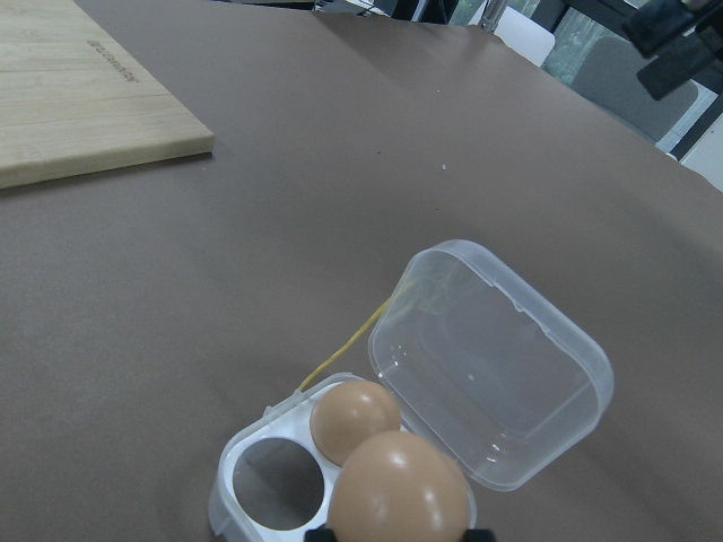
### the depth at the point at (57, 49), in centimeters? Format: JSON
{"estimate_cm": 43.8}

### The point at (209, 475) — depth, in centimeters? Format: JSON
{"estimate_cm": 25.3}

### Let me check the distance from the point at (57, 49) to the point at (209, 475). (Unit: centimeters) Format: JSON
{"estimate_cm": 38.7}

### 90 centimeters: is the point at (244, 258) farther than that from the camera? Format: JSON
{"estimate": false}

